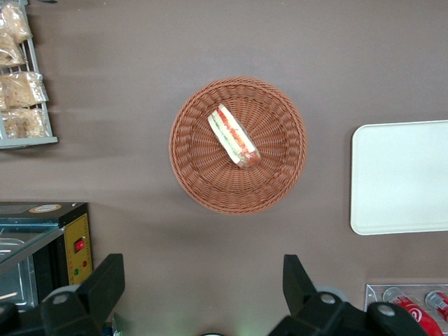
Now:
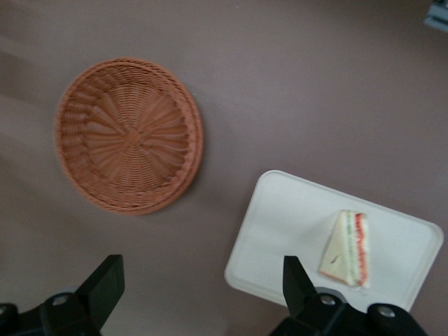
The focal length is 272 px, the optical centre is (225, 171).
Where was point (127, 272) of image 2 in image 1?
[267, 261]
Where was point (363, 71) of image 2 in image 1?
[407, 13]
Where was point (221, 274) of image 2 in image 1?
[348, 228]
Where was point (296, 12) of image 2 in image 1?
out of view
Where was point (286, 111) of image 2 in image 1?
[354, 73]
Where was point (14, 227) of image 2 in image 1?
[156, 264]
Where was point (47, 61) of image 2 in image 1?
[135, 113]
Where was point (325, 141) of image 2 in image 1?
[394, 85]
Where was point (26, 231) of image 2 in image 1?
[168, 263]
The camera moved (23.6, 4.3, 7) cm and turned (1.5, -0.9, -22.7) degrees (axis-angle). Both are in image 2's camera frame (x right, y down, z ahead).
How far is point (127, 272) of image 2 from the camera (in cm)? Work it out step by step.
In image 1: (267, 261)
Lens distortion: small
Corrected for the turn = (267, 261) rotated by (-1.5, 0.9, 22.7) degrees = (232, 279)
Parallax in x = 232 − 127 = 105 px
Pixels from centre = 232 − 225 = 7 px
Depth = (focal length × move right − pixels from centre × move ahead) ÷ parallax = (272 × 23.6 − 7 × 7) ÷ 105 = (6419.2 − 49) ÷ 105 = 6370.2 ÷ 105 = 60.7 cm
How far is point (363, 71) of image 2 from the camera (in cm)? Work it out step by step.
In image 1: (407, 13)
Lens distortion: small
Corrected for the turn = (407, 13) rotated by (-1.5, 0.9, 22.7) degrees = (457, 103)
Parallax in x = 457 − 363 = 94 px
Pixels from centre = 457 − 225 = 232 px
Depth = (focal length × move right − pixels from centre × move ahead) ÷ parallax = (272 × 23.6 − 232 × 7) ÷ 94 = (6419.2 − 1624) ÷ 94 = 4795.2 ÷ 94 = 51.0 cm
